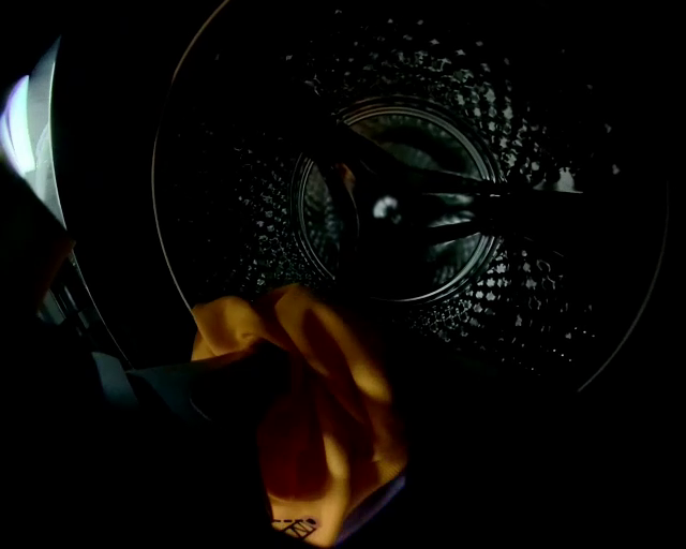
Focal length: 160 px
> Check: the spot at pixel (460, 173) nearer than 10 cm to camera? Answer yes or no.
No.
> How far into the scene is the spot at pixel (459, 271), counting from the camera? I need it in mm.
Around 356 mm.
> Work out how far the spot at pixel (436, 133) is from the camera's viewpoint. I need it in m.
Around 0.254 m.
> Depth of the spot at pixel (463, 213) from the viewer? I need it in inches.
Around 11.7 in.
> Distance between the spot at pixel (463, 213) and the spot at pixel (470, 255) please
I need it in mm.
Around 103 mm.
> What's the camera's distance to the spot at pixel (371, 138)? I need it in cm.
Around 30.2 cm.
